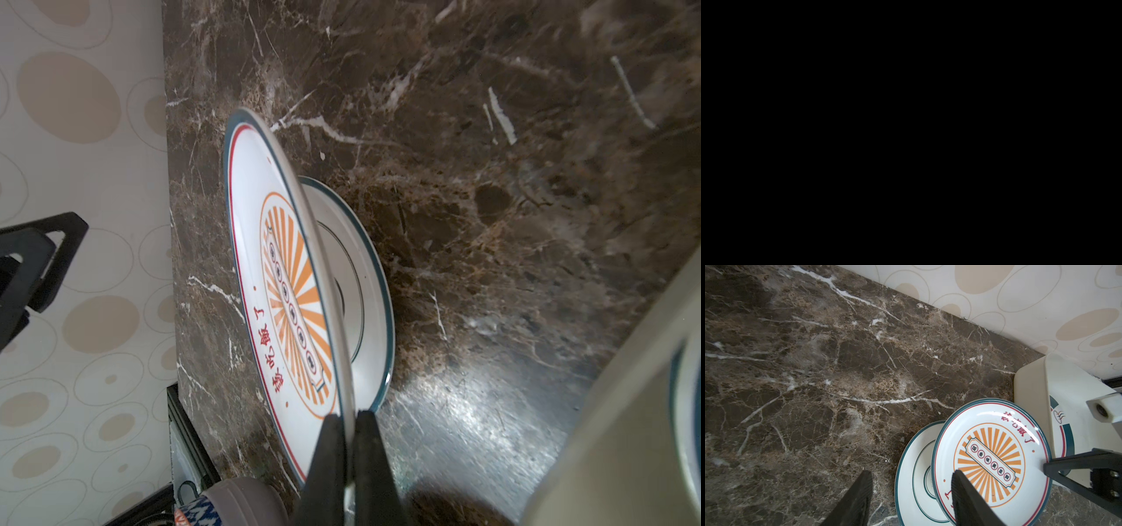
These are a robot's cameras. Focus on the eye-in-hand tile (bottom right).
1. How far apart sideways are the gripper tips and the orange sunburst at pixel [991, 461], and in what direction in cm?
Right 12 centimeters
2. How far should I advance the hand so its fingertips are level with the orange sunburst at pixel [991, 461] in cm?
9 centimeters
